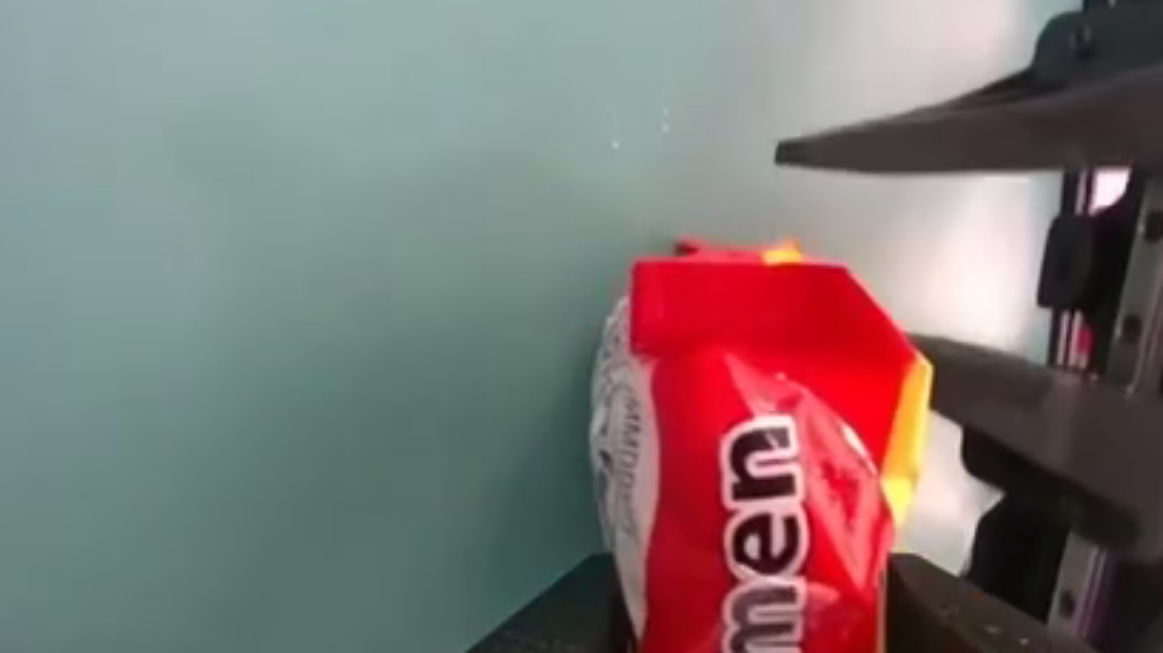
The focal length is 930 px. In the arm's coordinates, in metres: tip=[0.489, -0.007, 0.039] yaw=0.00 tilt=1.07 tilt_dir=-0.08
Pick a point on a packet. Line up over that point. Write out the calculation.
Packet: at (751, 483)
Spot straight below the gripper: (489, 513)
Offset right in the picture ≈ -0.014 m (measured parallel to the ground, though from here the point appears right of the landing spot)
Offset up in the picture ≈ 0.021 m
Picture right, in the arm's axes = (cos(yaw), sin(yaw)) = (cos(0.00), sin(0.00)) = (1.000, 0.000)
Picture up, in the arm's axes = (-sin(yaw), cos(yaw)) = (0.000, 1.000)
Move = offset right · picture right + offset up · picture up = -0.014 · (1.000, 0.000) + 0.021 · (0.000, 1.000) = (-0.014, 0.021) m
Target = tip + move = (0.489, -0.007) + (-0.014, 0.021) = (0.475, 0.014) m
Length of the move = √((-0.014)² + 0.021²) = 0.025 m
Lined up already (within 0.02 m)? 0.025 ≥ 0.02, so no
